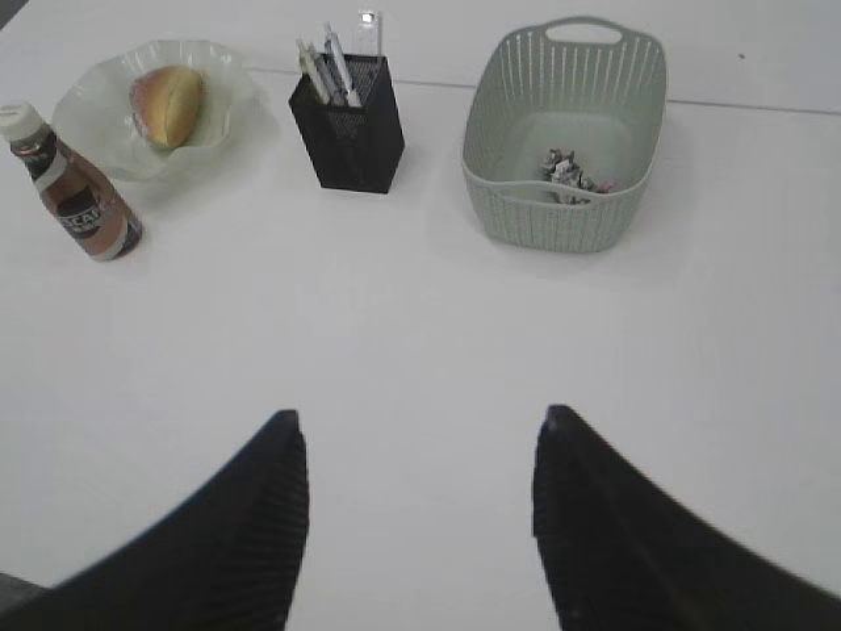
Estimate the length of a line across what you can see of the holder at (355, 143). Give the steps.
Actual size ≈ 9.5 cm
Opposite edges: (303, 137), (398, 117)
Size in pixels = sqrt((398 - 303)^2 + (137 - 117)^2) = 97 px
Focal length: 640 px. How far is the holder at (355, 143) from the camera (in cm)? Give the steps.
Depth = focal length * actual size / size in pixels = 640 * 9.5 / 97 = 62.7 cm
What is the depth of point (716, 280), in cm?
53.0
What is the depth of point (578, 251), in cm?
55.5
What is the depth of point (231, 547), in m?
0.08
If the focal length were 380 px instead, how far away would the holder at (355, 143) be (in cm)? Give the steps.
Depth = focal length * actual size / size in pixels = 380 * 9.5 / 97 = 37.2 cm
